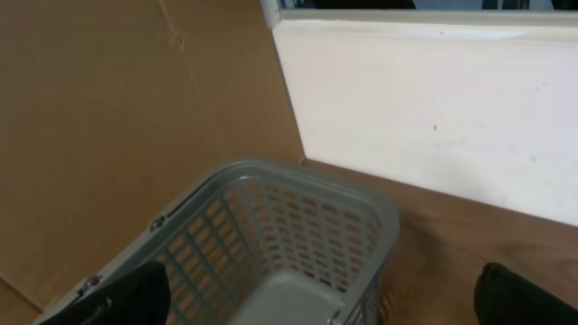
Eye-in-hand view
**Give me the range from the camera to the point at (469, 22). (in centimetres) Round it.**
56

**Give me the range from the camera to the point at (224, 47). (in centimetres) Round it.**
70

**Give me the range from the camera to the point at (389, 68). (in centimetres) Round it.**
68

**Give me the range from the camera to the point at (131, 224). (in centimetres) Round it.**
63

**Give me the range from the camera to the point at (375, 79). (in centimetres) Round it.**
71

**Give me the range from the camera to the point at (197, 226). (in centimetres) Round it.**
55

